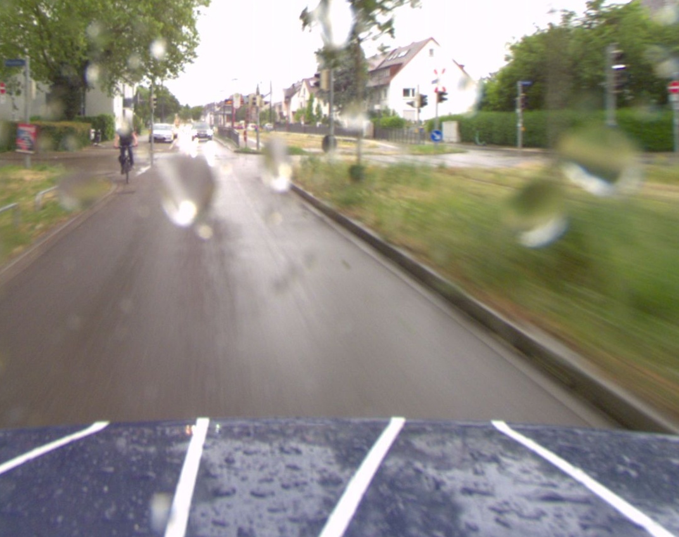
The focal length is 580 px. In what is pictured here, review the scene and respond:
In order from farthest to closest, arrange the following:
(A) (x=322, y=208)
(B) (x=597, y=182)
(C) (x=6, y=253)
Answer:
(B) (x=597, y=182) → (A) (x=322, y=208) → (C) (x=6, y=253)

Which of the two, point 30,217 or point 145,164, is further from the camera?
point 145,164

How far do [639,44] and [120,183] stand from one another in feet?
87.4

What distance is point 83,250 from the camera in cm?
749

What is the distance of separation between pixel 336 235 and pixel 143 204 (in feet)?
17.6

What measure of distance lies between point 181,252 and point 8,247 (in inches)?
90.7

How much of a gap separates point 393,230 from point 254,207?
3.97 meters

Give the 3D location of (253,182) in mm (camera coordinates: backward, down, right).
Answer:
(-15151, -2197, -2369)

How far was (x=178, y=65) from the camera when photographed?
3540 centimetres

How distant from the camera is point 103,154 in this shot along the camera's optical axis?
2620cm

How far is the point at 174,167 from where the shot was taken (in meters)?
20.4

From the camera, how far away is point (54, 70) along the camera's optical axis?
28554 mm

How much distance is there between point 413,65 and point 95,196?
66504 millimetres

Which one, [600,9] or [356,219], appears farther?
[600,9]

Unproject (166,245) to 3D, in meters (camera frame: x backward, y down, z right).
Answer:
(-7.95, -0.26, -2.46)

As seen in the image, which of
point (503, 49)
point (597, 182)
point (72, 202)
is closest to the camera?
point (72, 202)

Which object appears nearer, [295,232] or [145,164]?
[295,232]

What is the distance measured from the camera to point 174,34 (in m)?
28.4

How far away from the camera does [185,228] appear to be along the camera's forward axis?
30.1 feet

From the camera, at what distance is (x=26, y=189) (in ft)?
40.3

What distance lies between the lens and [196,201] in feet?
39.6

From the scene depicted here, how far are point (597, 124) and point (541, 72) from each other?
5.73 meters

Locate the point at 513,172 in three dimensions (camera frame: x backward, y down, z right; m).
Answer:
(-18.60, -2.92, 4.89)
